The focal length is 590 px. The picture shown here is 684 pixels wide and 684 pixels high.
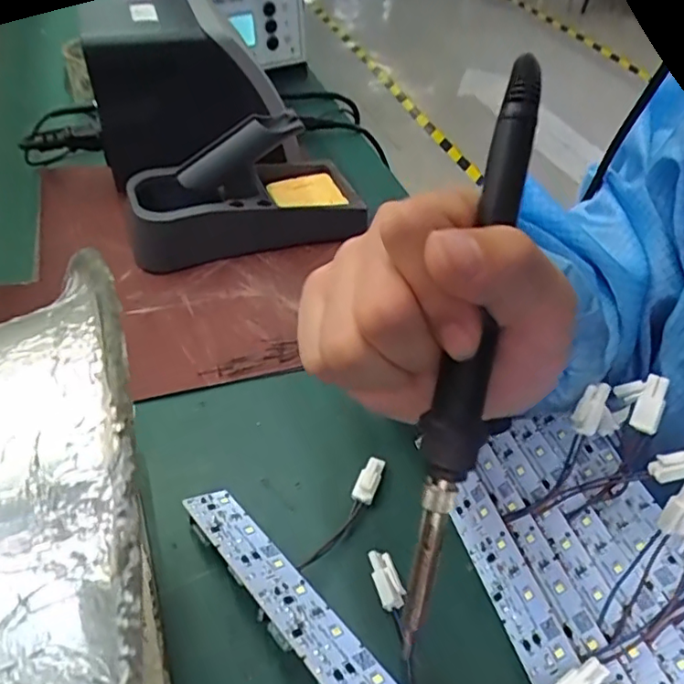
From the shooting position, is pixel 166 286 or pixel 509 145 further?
pixel 166 286

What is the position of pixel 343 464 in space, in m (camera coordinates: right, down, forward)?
(0.001, 0.064, 0.310)

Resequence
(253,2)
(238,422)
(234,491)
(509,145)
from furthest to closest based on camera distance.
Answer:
(253,2)
(238,422)
(234,491)
(509,145)

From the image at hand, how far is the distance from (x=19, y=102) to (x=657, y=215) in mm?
407

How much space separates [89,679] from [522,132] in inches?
7.11

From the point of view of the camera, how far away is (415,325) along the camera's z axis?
180mm

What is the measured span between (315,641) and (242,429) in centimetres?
13.1

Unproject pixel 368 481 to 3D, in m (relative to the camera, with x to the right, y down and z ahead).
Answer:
(0.013, 0.070, 0.298)

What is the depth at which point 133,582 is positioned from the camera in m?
0.096

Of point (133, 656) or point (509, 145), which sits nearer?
point (133, 656)

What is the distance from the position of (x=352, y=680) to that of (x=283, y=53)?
1.975ft

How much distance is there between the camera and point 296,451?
318mm

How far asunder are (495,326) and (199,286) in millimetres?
267

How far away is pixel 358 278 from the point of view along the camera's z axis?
19.4 cm

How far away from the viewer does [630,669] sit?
236 mm

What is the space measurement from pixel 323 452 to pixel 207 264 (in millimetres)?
177

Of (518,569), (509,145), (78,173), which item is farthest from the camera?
(78,173)

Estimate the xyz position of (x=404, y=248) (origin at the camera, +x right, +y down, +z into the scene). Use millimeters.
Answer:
(18, -27, 172)

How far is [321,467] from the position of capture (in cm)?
31.0

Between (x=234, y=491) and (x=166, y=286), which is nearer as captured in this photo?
(x=234, y=491)

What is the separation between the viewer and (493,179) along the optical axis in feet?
0.626

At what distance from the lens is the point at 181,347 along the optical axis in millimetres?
367

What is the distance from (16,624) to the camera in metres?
0.103
